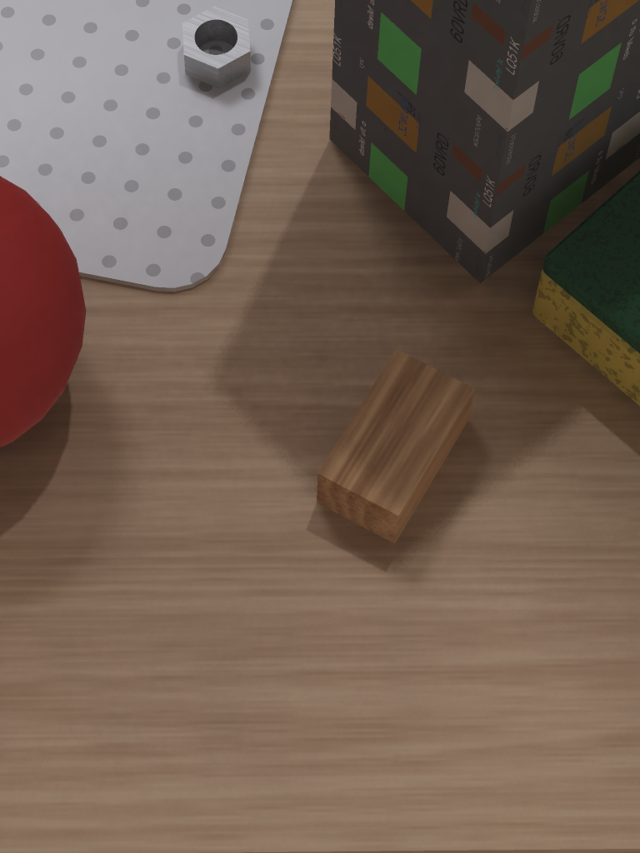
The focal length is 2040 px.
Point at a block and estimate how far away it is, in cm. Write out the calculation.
Pixel: (394, 446)
Opposite edges: (350, 519), (438, 371)
Size in pixels = √((438 - 350)² + (519 - 371)²) = 172 px
Actual size ≈ 4.6 cm
Distance = focal length · actual size / size in pixels = 2040 · 4.6 / 172 = 54.6 cm
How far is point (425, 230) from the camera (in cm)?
58.0
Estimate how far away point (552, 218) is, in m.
0.58
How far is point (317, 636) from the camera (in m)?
0.53
